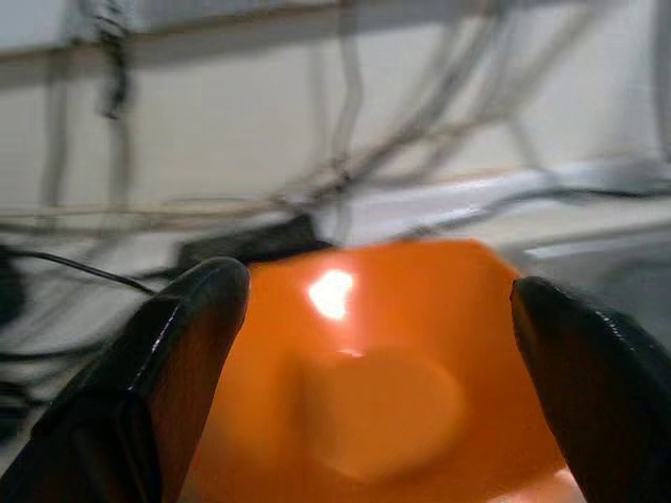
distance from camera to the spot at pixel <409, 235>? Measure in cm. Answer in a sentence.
Seen from the camera, the spot at pixel <409, 235> lies at a depth of 41.2 cm.

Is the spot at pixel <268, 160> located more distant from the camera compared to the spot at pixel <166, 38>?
yes

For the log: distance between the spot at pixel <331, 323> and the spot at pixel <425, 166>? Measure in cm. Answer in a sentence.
Measured point to point, the spot at pixel <331, 323> and the spot at pixel <425, 166> are 20.3 cm apart.

